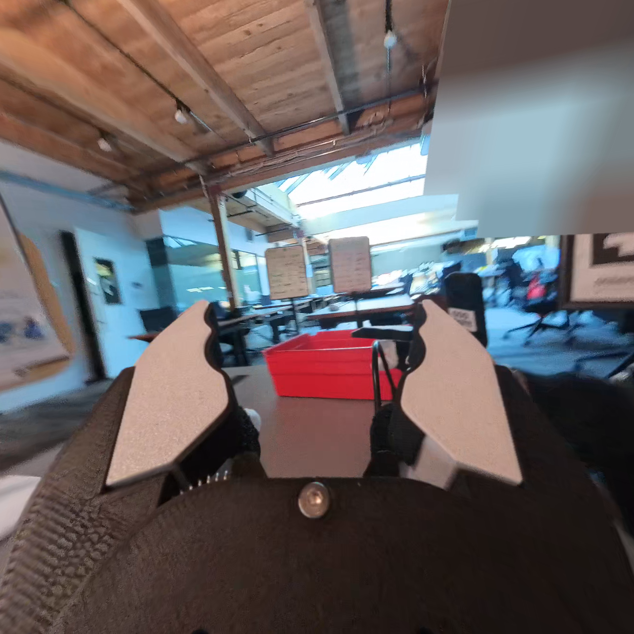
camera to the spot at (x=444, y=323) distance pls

Seen from the camera, the spot at (x=444, y=323) lies at a depth of 10.3 cm.

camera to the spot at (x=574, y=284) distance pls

Seen from the camera, the spot at (x=574, y=284) lies at a depth of 51.1 cm.

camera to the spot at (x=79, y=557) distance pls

Seen from the camera, the spot at (x=79, y=557) lies at a depth of 4.6 cm.

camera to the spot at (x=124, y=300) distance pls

Seen from the camera, the spot at (x=124, y=300) lies at a depth of 482.6 cm.

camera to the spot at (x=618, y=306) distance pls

Seen from the camera, the spot at (x=618, y=306) lies at a depth of 46.6 cm.

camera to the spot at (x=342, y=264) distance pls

Seen from the camera, the spot at (x=342, y=264) lies at a depth of 157.7 cm.

